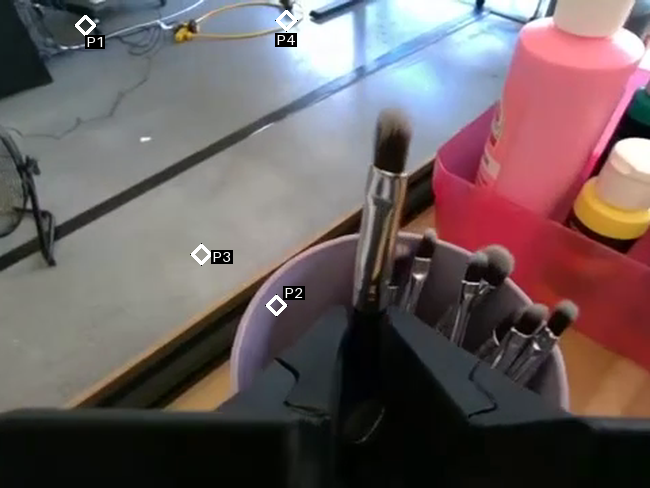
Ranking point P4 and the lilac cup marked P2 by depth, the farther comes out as point P4.
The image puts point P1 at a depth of 2.51 meters.
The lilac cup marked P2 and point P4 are 2.78 meters apart.
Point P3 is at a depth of 1.39 meters.
